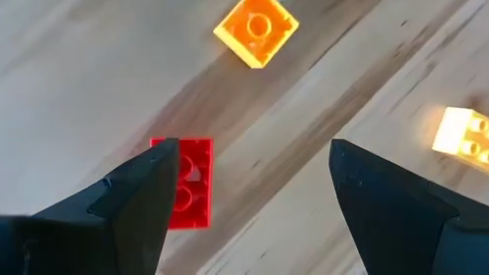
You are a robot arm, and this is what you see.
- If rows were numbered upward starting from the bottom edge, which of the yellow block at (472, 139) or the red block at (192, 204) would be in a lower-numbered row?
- the red block
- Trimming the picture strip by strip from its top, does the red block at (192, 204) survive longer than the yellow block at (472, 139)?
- yes
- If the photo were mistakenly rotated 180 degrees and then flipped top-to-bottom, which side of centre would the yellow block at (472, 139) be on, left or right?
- left
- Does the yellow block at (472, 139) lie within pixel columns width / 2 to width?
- yes
